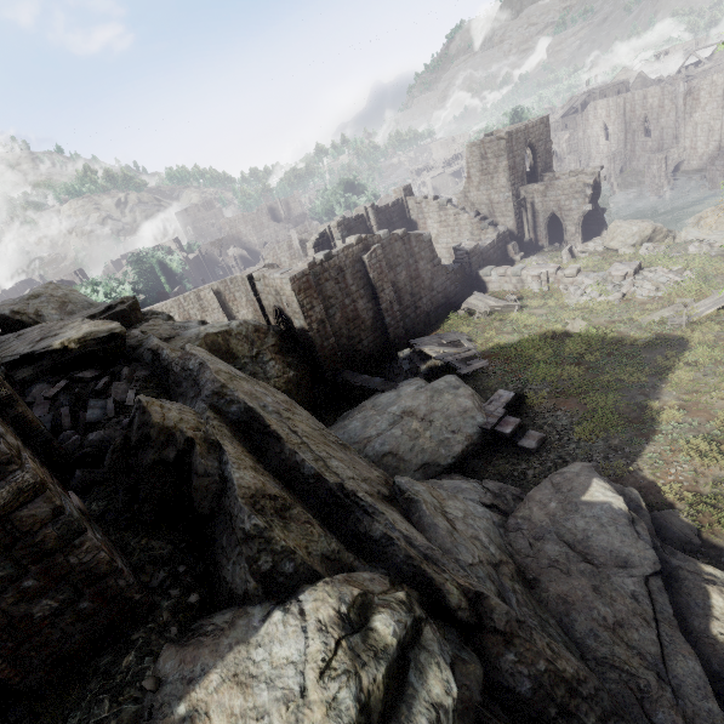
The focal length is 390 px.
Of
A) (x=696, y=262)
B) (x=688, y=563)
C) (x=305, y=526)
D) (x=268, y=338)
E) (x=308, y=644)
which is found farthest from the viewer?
(x=696, y=262)

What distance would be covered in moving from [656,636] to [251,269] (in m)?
22.4

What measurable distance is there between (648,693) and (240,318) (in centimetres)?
3977

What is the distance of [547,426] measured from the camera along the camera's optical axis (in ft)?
47.7

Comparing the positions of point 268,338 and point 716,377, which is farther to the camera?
point 268,338

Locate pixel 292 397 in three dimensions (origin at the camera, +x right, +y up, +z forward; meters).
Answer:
(-3.21, -1.61, 17.93)

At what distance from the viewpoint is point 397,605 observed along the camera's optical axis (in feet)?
15.2

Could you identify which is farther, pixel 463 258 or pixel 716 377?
pixel 463 258

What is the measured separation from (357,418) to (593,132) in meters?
69.7

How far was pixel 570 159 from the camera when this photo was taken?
213 feet

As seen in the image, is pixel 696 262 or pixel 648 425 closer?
pixel 648 425

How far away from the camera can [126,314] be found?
21731mm

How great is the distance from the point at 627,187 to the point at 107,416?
65.6m

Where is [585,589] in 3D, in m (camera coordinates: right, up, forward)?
(4.32, -4.41, 7.68)

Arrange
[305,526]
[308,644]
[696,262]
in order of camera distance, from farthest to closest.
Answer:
[696,262] > [305,526] > [308,644]

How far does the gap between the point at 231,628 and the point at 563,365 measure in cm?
1695

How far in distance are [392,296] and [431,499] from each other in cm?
1563

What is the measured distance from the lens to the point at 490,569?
25.6 ft

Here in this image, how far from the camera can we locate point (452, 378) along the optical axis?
1625cm

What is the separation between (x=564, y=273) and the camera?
2418 centimetres

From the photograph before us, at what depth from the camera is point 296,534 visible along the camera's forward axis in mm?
5822

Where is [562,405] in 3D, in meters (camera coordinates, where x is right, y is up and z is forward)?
(7.75, -1.68, 15.26)

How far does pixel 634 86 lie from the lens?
78.4 meters
